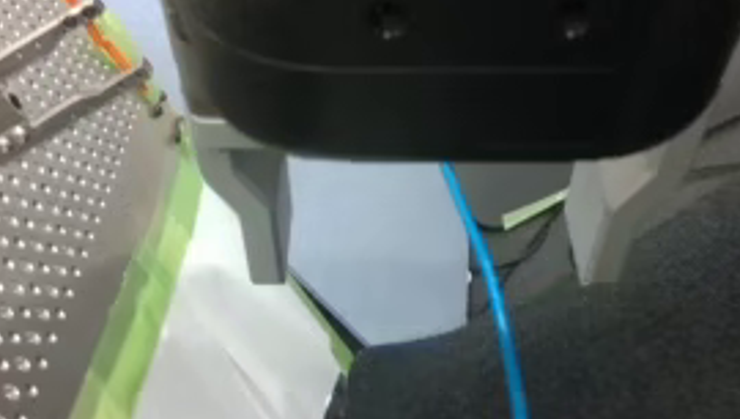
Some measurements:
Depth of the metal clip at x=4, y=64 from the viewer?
26.8 centimeters
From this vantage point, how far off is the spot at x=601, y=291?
81.8 centimeters
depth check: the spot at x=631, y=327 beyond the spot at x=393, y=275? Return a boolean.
false
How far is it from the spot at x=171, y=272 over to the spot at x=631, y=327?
42.2 centimeters
